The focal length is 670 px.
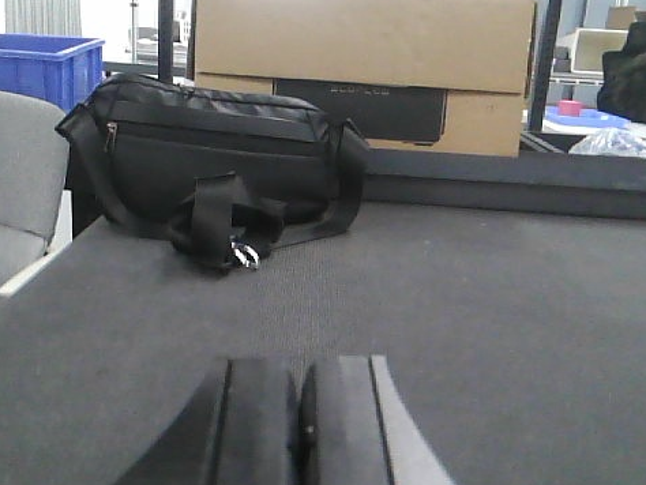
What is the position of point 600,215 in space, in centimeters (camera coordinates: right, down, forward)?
(37.2, -3.7, 93.2)

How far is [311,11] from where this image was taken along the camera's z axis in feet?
2.864

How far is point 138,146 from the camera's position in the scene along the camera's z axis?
2.440 feet

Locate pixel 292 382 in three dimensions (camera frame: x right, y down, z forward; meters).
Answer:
(-0.005, 0.021, 0.102)

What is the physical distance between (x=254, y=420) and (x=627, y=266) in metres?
0.731

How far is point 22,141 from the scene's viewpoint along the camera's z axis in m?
1.125

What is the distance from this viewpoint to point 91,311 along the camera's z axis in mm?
550

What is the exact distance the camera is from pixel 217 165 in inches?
29.74

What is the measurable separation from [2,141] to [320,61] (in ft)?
1.982

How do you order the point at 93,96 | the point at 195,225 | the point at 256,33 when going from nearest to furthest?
the point at 195,225
the point at 93,96
the point at 256,33

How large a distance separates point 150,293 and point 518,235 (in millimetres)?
458

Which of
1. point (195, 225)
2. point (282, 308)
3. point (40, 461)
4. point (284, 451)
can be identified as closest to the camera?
point (284, 451)

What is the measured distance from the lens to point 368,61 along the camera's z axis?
88.8 cm

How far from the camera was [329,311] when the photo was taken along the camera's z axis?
57.3 cm

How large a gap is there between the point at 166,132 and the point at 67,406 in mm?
400

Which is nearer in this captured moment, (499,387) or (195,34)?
(499,387)

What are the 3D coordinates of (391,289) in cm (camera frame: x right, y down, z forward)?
(6.3, 4.3, 63.0)

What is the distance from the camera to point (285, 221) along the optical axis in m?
0.788

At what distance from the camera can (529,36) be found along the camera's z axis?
2.923 feet

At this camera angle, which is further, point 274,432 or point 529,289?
point 529,289

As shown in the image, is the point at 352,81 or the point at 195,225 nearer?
the point at 195,225

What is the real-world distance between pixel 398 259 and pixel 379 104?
28.4cm

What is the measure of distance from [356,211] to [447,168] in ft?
0.584
